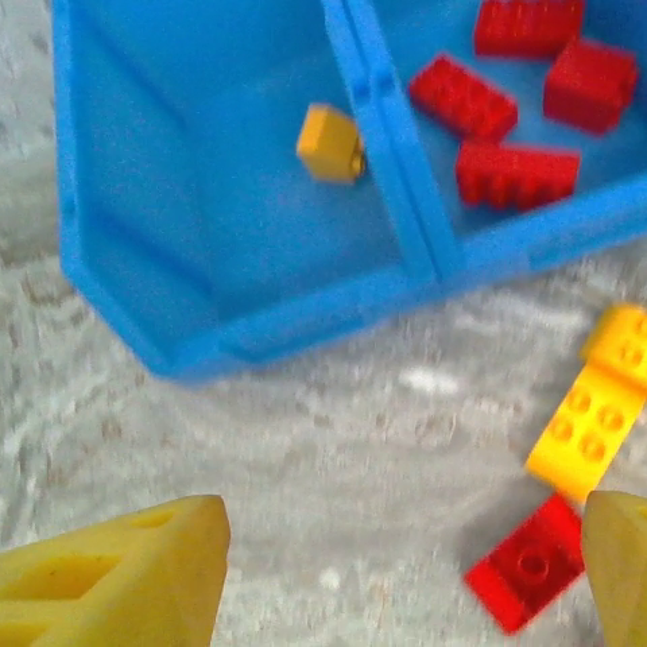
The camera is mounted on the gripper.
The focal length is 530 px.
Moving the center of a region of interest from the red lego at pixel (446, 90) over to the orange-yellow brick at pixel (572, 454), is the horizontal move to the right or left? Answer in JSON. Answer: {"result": "right"}
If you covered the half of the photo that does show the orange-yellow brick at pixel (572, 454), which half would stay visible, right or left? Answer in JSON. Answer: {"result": "left"}
